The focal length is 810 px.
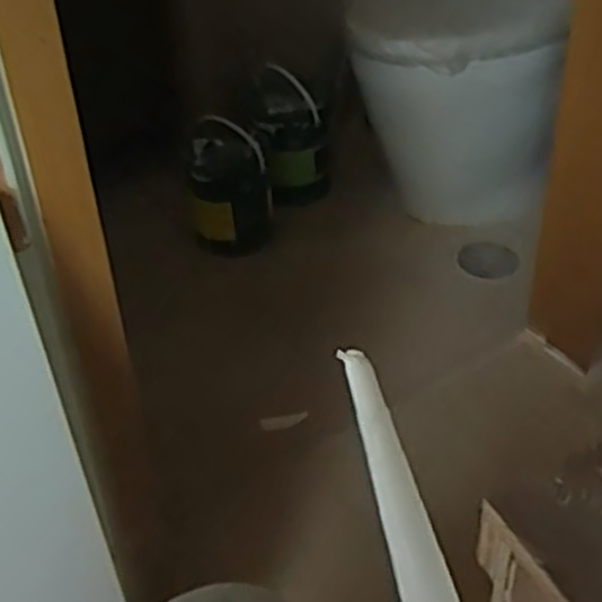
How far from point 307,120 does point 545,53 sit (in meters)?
0.479

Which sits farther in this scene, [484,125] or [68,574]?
[484,125]

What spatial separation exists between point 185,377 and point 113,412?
0.818m

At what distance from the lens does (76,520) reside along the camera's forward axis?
31.45 inches

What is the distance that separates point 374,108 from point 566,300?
0.462 meters

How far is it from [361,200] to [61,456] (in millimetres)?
1058

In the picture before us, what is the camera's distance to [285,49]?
167.8cm

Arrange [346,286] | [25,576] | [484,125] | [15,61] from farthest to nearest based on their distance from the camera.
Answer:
[346,286]
[484,125]
[25,576]
[15,61]

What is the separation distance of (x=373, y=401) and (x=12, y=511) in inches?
25.43

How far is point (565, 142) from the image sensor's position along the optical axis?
1.110m

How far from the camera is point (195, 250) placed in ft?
5.314

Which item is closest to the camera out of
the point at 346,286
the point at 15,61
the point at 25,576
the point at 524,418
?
the point at 15,61

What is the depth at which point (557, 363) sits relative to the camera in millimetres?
1315

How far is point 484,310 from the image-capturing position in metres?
1.495

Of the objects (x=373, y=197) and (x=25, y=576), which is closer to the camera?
(x=25, y=576)

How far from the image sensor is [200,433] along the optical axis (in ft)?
4.978

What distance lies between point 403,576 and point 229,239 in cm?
137.9

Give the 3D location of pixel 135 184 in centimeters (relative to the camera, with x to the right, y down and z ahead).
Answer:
(-35.0, -24.7, 168.4)

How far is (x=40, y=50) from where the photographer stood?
52.1 centimetres

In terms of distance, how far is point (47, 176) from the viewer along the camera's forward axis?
1.898ft

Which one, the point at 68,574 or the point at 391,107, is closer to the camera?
the point at 68,574

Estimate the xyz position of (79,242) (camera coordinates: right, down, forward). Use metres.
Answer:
(-0.177, -0.046, 0.635)

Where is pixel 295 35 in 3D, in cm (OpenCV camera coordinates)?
(-0.9, -56.7, 168.2)
